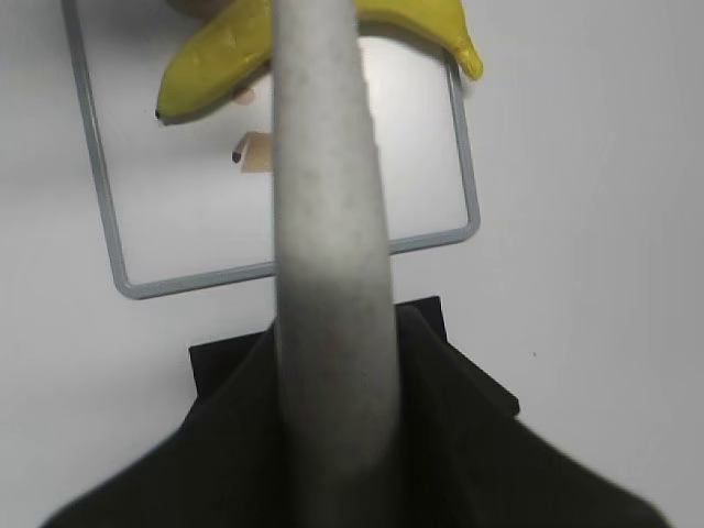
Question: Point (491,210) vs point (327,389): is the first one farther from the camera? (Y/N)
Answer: Y

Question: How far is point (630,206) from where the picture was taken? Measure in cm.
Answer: Approximately 34.7 cm.

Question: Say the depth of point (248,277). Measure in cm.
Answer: Depth: 32.8 cm.

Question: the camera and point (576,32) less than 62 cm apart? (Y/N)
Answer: Y

